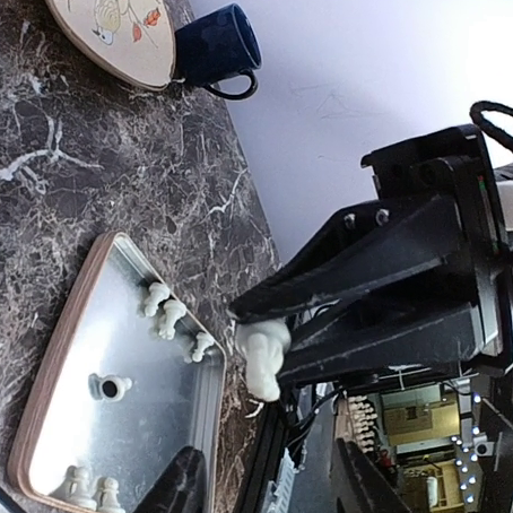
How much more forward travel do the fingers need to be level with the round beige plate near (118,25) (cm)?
Estimated 27.8 cm.
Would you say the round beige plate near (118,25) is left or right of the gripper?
Left, judging by the image.
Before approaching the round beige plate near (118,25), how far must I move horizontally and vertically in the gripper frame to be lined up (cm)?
Go 12.9 cm left and 15.7 cm up.
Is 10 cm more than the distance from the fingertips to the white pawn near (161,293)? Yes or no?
No.
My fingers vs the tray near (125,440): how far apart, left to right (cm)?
For the tray near (125,440): 8.6 cm left.
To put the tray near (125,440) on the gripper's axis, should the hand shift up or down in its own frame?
To aim directly at the tray near (125,440), the end effector must shift, in its own frame, down.
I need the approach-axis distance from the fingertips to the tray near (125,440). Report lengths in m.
I'd say 0.084 m.
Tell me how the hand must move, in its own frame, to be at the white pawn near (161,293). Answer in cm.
You'd move 7.5 cm left, 4.8 cm down and 17.5 cm forward.
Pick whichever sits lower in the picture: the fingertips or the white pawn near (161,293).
The fingertips are lower in the picture.
